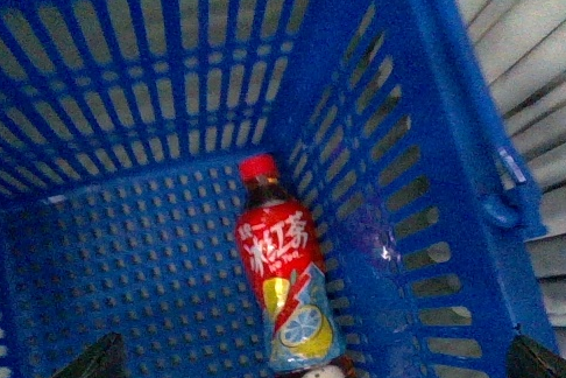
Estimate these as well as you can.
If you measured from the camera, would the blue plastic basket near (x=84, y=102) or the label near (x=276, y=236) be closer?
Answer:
The blue plastic basket
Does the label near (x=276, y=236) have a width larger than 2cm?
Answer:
Yes
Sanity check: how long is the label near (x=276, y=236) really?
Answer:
12.3cm
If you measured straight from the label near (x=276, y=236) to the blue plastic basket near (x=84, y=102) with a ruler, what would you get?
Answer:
15.8cm
